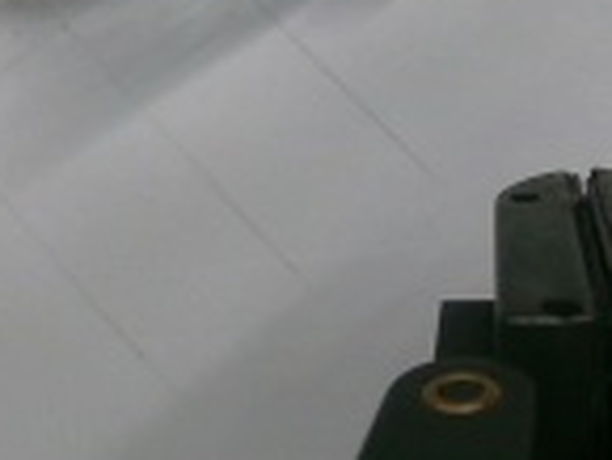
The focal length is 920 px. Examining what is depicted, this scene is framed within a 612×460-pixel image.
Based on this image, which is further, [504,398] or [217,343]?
[217,343]

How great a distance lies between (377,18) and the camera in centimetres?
18.6

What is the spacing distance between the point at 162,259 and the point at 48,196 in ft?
0.083

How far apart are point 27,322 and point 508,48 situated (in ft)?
0.338

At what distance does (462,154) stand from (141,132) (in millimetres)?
61

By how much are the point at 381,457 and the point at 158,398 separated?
0.107 metres

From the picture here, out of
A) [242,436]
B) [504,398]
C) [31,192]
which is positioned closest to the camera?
[504,398]

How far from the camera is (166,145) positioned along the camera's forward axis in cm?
18.6

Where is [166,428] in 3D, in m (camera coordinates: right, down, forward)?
(-0.024, 0.035, 0.169)

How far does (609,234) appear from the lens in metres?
0.099

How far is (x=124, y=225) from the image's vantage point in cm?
18.3

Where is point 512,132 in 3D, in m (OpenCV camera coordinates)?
(0.040, -0.019, 0.174)

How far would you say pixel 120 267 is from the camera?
0.180 metres

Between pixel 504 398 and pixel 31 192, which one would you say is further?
pixel 31 192

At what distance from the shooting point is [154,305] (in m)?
0.177

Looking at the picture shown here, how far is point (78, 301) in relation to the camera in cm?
17.9

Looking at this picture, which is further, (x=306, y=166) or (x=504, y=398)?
(x=306, y=166)

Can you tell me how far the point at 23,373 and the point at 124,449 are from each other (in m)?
0.023

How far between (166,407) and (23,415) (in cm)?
2.5

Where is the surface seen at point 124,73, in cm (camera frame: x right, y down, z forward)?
(-3.3, -3.0, 19.2)

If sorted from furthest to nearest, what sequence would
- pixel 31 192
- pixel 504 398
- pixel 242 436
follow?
pixel 31 192 > pixel 242 436 > pixel 504 398

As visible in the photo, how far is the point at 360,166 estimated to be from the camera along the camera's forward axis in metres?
0.177

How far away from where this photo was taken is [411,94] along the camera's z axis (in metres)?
0.180
